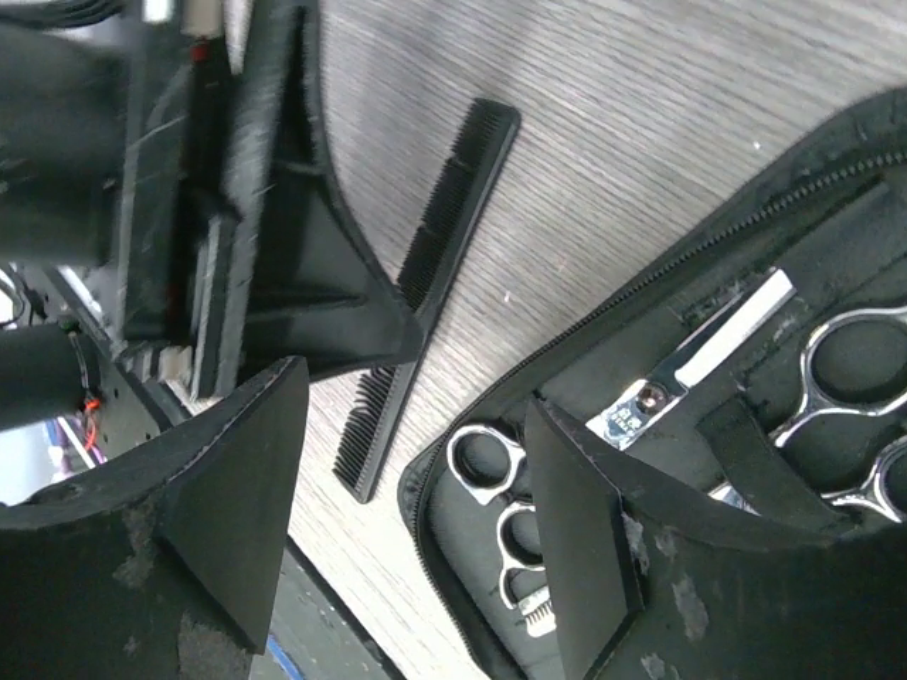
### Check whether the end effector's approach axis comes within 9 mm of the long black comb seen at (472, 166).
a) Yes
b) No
b)

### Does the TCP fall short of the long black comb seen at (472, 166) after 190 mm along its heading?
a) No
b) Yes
a)

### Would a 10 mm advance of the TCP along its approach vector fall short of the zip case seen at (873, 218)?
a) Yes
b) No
a)

